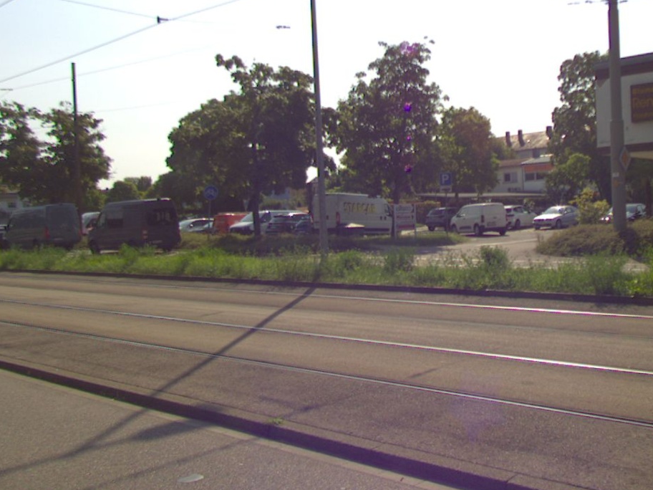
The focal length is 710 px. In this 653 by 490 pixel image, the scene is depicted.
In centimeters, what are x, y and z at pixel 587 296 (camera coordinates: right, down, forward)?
(394, 76, 1045)

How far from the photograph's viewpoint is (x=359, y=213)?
39016 mm

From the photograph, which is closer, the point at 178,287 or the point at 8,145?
the point at 178,287

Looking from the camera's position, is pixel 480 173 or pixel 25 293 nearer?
pixel 25 293

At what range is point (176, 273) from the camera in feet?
60.6

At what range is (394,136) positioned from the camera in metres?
34.5

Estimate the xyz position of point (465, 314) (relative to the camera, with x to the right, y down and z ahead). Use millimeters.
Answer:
(1996, 973, 10067)

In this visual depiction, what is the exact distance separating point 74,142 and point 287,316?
37.8 m

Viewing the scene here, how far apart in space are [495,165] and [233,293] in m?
43.8

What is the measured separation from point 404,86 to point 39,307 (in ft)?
81.1

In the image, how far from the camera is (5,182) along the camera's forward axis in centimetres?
4700

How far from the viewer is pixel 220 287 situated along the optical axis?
16043mm

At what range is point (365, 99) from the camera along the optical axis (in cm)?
3445

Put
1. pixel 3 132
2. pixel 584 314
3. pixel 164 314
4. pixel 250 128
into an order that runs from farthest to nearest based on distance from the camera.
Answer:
pixel 3 132 > pixel 250 128 > pixel 164 314 > pixel 584 314

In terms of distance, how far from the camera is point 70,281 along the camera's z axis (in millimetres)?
20413

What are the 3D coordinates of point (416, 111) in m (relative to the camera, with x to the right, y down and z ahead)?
(4.29, -6.13, 33.39)

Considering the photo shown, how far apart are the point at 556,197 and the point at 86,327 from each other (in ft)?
194

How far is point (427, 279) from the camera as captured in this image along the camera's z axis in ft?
43.1

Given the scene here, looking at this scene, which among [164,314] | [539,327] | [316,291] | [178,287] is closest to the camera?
[539,327]

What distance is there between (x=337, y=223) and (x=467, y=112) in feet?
70.0

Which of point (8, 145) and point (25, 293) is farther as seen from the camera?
point (8, 145)

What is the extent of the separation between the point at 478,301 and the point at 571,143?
4639cm

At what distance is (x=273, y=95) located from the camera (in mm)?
34745
